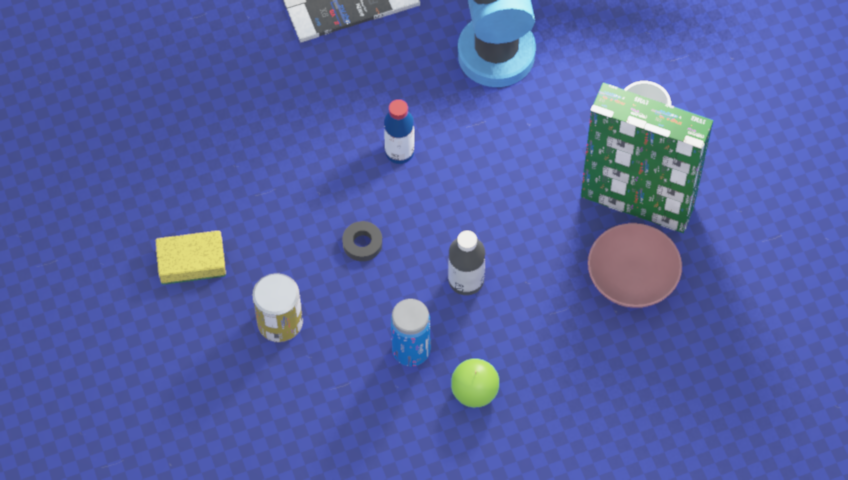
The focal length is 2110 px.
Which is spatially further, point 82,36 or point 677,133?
point 82,36

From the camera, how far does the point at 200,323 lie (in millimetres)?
3470

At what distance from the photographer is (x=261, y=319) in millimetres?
3396

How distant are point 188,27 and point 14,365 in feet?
2.31

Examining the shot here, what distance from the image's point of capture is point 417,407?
339.8 centimetres

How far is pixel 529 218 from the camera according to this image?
3.56 meters

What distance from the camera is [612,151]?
340.9 centimetres

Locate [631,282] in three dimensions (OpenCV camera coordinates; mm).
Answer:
(344, 71, 3497)

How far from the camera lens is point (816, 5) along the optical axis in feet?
12.33

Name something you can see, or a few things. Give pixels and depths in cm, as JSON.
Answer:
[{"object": "can", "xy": [277, 307], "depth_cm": 336.1}, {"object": "box", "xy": [644, 157], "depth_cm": 338.6}]

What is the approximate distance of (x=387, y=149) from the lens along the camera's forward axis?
358.7 centimetres

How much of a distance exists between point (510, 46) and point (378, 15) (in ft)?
0.87

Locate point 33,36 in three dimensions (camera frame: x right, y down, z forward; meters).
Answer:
(-0.693, -0.361, 3.738)

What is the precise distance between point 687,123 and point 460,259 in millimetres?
424

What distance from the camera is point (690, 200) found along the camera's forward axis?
11.295 feet

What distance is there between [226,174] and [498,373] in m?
0.59

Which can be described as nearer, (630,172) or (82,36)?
(630,172)
